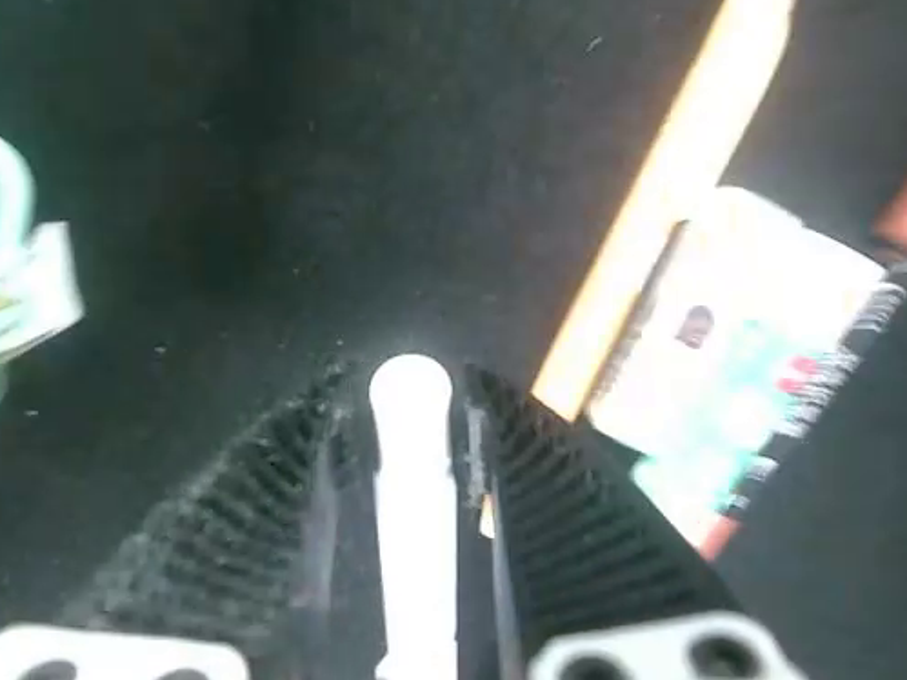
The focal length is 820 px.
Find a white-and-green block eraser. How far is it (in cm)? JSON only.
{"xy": [731, 348], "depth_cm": 20.5}
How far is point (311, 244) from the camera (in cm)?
19.5
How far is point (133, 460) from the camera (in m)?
0.202
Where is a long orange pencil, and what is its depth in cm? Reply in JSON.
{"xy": [686, 164], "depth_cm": 19.7}
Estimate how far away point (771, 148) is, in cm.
19.8
